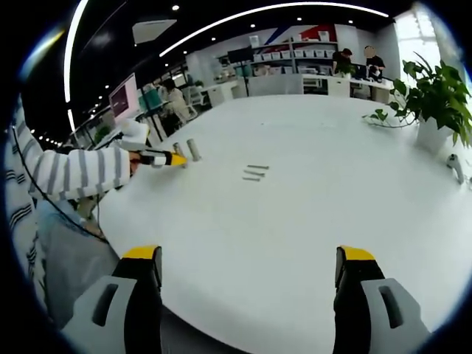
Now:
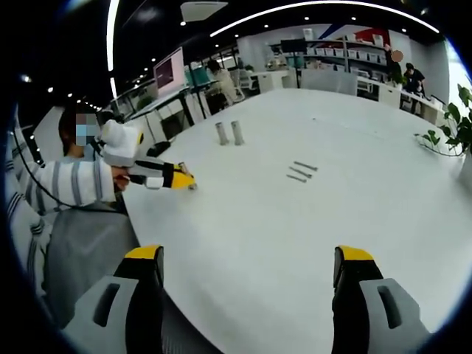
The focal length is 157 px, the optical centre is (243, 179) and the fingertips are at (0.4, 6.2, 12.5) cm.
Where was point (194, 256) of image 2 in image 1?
[174, 269]
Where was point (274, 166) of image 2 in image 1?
[230, 173]
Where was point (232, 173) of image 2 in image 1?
[194, 187]
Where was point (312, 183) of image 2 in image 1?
[265, 181]
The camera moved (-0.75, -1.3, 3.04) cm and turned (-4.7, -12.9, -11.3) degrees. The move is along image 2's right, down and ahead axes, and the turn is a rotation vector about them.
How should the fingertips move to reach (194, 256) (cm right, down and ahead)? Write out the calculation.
Match in image 1: (174, 269)
Lens distortion: too large to triangulate
Depth by eye ≈ 19.8 cm
Right of the camera ≈ -7.1 cm
Down from the camera ≈ 11.0 cm
Offset = (right, down, depth) − fingertips = (-7.1, 11.0, 19.8) − (0.4, 6.2, 12.5) = (-7.5, 4.8, 7.3) cm
Is that point where the fingertips would close? no
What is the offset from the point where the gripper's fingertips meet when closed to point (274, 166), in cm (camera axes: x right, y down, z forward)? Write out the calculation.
Match in image 1: (230, 173)
Lens distortion: small
Without the rotation = (230, 173) rotated by (4.7, 12.9, 11.3) degrees = (268, 161)
Shift in x = 268 − 274 = -6 px, too small to triangulate
Depth by eye ≈ 31.5 cm
Right of the camera ≈ 6.3 cm
Down from the camera ≈ -2.8 cm
Offset = (right, down, depth) − fingertips = (6.3, -2.8, 31.5) − (0.4, 6.2, 12.5) = (5.9, -9.0, 19.0) cm
Is that point where the fingertips would close? no
